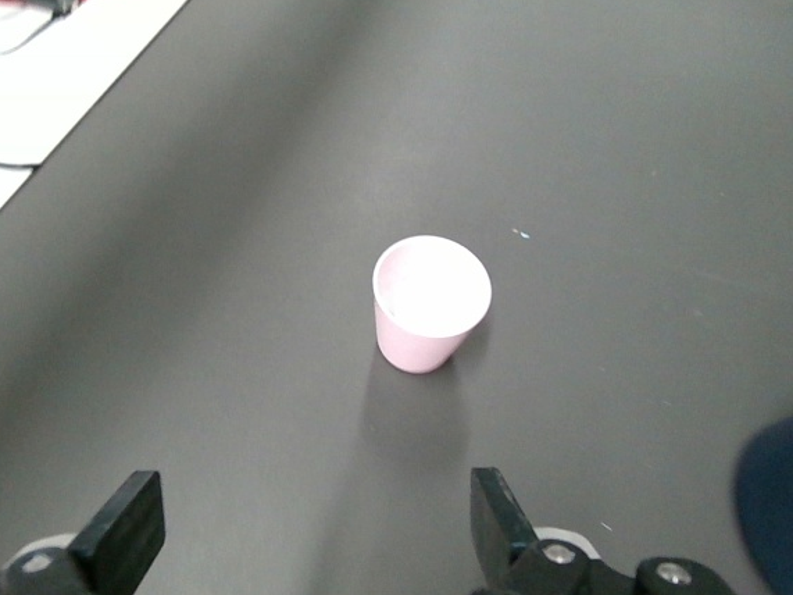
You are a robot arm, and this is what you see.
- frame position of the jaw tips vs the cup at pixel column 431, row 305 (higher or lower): lower
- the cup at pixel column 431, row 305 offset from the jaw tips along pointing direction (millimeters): 234
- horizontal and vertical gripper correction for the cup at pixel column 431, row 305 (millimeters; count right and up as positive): [+67, +40]
